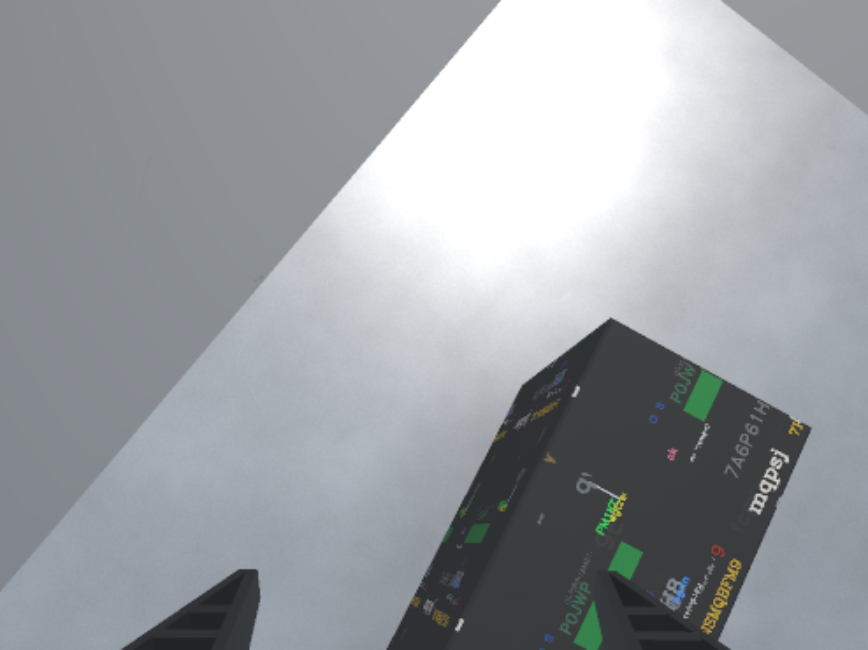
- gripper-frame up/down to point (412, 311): Up by 7 mm.
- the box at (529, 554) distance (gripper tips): 38 mm.
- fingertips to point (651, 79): Right by 86 mm, then up by 81 mm, then forward by 214 mm.
